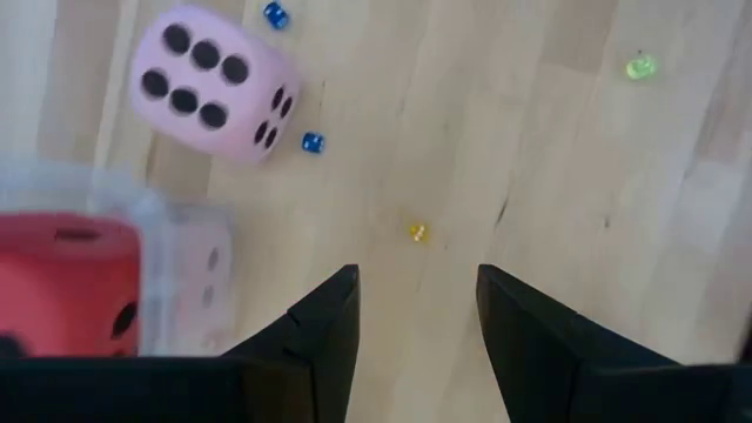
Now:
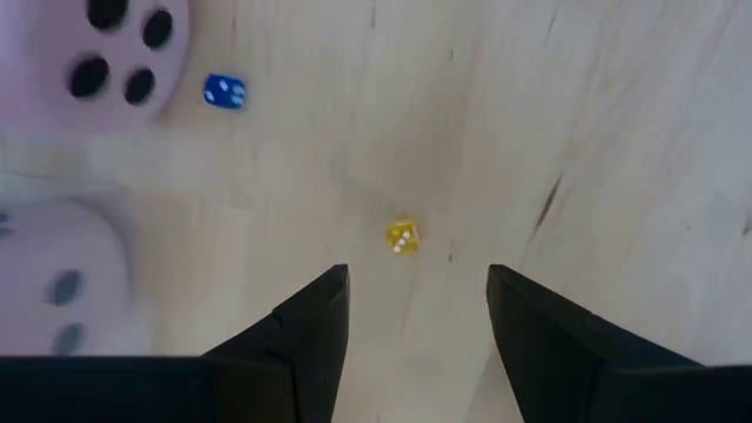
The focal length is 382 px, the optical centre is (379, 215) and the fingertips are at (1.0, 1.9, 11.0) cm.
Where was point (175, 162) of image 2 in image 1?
[275, 184]
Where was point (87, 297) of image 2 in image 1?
[218, 269]
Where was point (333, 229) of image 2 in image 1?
[370, 227]
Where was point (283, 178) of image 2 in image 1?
[342, 195]
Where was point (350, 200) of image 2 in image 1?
[384, 208]
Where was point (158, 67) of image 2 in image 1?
[279, 127]
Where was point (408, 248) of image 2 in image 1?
[420, 239]
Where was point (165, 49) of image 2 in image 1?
[284, 117]
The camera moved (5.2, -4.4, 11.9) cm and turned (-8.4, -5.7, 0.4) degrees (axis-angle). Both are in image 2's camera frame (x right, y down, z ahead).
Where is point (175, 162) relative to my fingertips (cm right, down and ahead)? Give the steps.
Match in image 1: (275, 184)
Lens distortion: small
With the camera's turn undone = (275, 184) rotated by (8.4, 5.7, -0.4) degrees = (313, 128)
Shift in x = 313 − 175 = 138 px
Pixels from centre = 313 − 379 = -66 px
Depth = (focal length × move right − pixels from centre × move ahead) / shift = (382 × 5.2 − (-66) × 11.9) / 138 = (1986.4 − (-785.4)) / 138 = 2771.8 / 138 = 20.1 cm
Right of the camera = (x − centre x) × depth / focal length = (175 − 379) × 20.1 / 382 = -10.7 cm
Down from the camera = (y − centre y) × depth / focal length = (162 − 215) × 20.1 / 382 = -2.8 cm
From the fingertips = (right, down, depth) − fingertips = (-10.7, -2.8, 20.1) − (1.0, 1.9, 11.0) = (-11.7, -4.7, 9.1) cm
Between the fingers? no
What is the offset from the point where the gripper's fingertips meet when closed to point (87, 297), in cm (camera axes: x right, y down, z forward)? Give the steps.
Match in image 1: (218, 269)
Lens distortion: small
With the camera's turn undone = (218, 269) rotated by (8.4, 5.7, -0.4) degrees = (263, 213)
Shift in x = 263 − 87 = 176 px
Pixels from centre = 263 − 379 = -116 px
Depth = (focal length × move right − pixels from centre × move ahead) / shift = (382 × 5.2 − (-116) × 11.9) / 176 = (1986.4 − (-1380.4)) / 176 = 3366.8 / 176 = 19.1 cm
Right of the camera ≈ -14.8 cm
Down from the camera ≈ 4.2 cm
From the fingertips = (right, down, depth) − fingertips = (-14.8, 4.2, 19.1) − (1.0, 1.9, 11.0) = (-15.8, 2.3, 8.1) cm
Between the fingers? no
